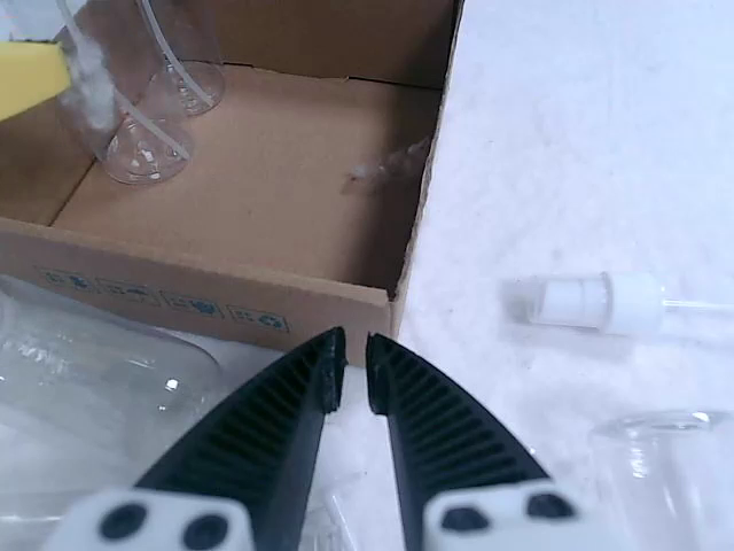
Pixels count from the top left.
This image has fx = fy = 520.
Input: Nearer to camera: the surface at (201, 302), or the surface at (5, 85)? Tell me briefly.
Output: The surface at (5, 85), I think.
Input: Nearer to camera: the surface at (520, 511), or the surface at (262, 150)? Tell me briefly.
Output: The surface at (520, 511), I think.
Input: Nearer to camera: the surface at (45, 62), or the surface at (101, 522)? Tell me briefly.
Output: The surface at (101, 522), I think.
Input: Give me the range from the camera to the surface at (482, 505). (Unit: meters) Tell me briefly.
Output: Maybe 0.079 m.
Input: dist the surface at (101, 522) to the surface at (520, 511) in meters? Tell me briefly.
Output: approx 0.060 m
Input: Work out how far the surface at (201, 302) is from the surface at (262, 150). (Unit: meters) Tell me briefly.
Output: Looks like 0.095 m.
